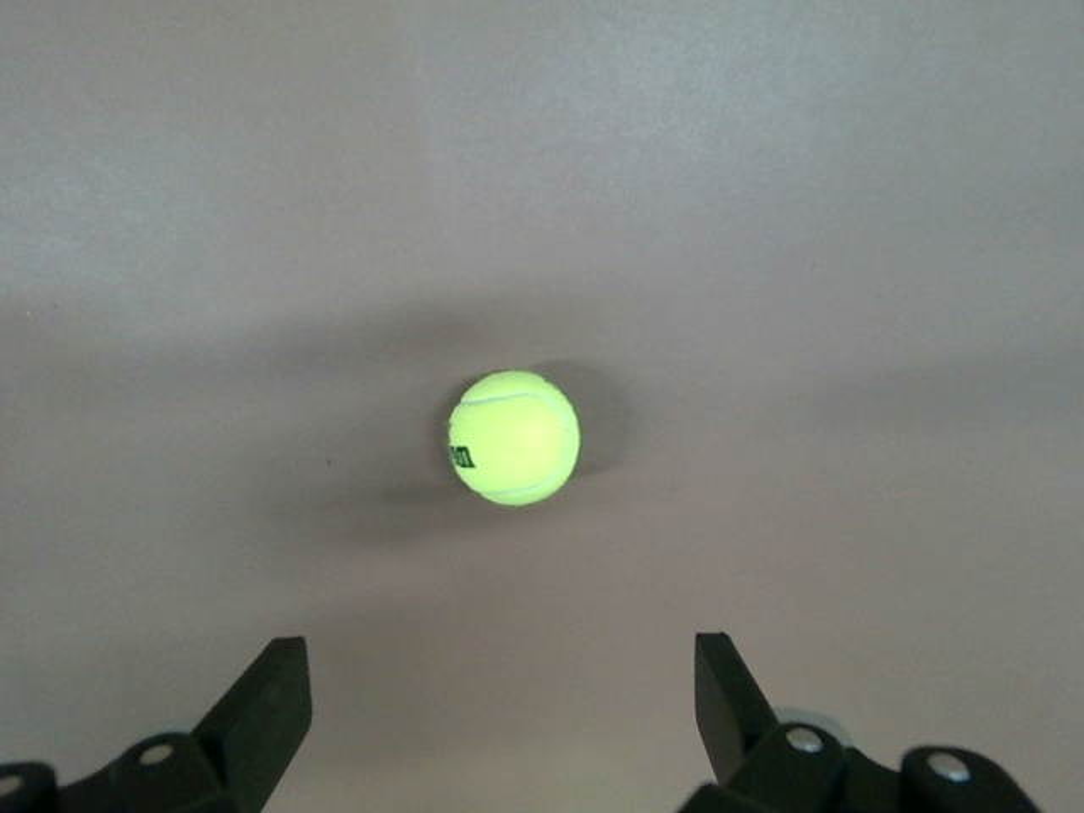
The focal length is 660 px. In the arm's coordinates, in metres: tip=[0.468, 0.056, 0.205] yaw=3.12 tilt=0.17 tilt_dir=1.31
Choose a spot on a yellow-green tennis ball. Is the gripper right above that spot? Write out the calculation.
Yellow-green tennis ball: pixel (514, 427)
Where the gripper would land: (532, 447)
Gap right in the picture: about -0.008 m
Gap up in the picture: about 0.009 m
Picture right, in the arm's axes = (cos(yaw), sin(yaw)) = (cos(3.12), sin(3.12)) = (-1.000, 0.022)
Picture up, in the arm's axes = (-sin(yaw), cos(yaw)) = (-0.022, -1.000)
Move = gap right * picture right + gap up * picture up = -0.008 * (-1.000, 0.022) + 0.009 * (-0.022, -1.000) = (0.008, -0.009) m
New position = tip + move = (0.468, 0.056) + (0.008, -0.009) = (0.476, 0.047) m
Distance to move = sqrt(0.008^2 + (-0.009)^2) = 0.012 m
Lined up (within 0.02 m)? 0.012 < 0.02, so yes
